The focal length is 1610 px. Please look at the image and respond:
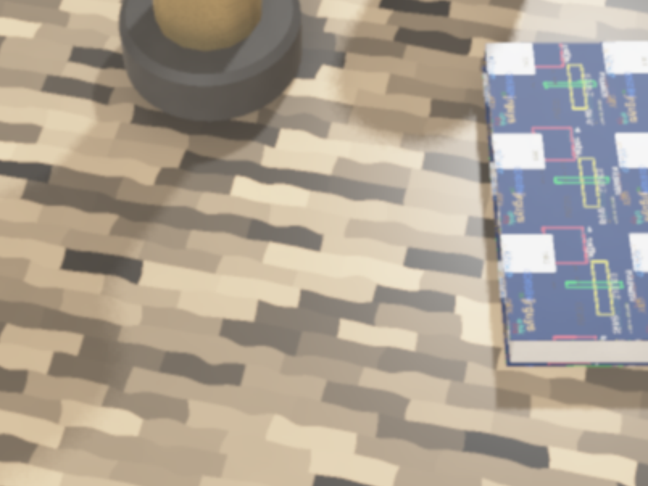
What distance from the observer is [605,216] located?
0.734 m

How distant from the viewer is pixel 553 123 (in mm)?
765

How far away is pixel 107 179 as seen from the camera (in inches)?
30.59

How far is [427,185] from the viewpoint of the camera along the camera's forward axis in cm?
77.3

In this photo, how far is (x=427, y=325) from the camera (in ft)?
2.392

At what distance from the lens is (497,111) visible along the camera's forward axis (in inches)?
30.28

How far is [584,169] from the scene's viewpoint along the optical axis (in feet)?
2.458

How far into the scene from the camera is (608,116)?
0.767 metres

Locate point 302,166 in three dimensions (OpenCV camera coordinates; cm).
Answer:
(-1.1, -3.7, 78.0)

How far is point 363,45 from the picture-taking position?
0.823 meters
